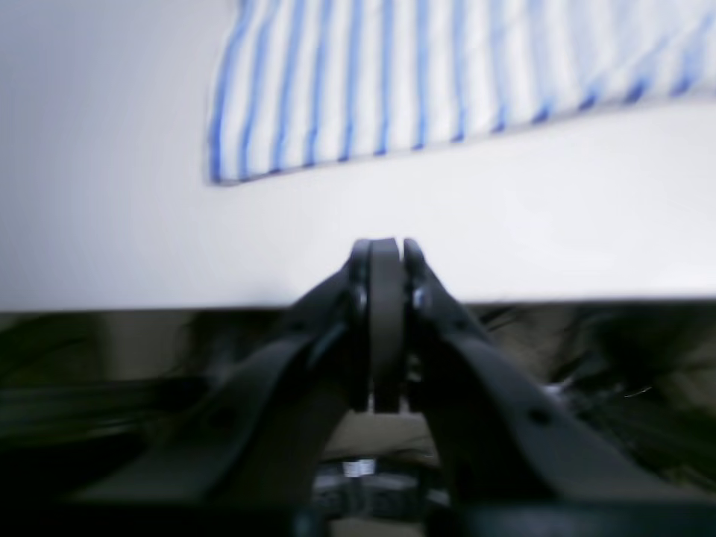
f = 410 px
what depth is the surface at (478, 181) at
It's about 17.7 cm away.

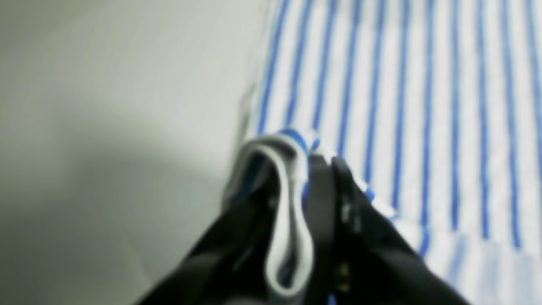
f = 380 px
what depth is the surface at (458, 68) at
It's about 24.2 cm away.

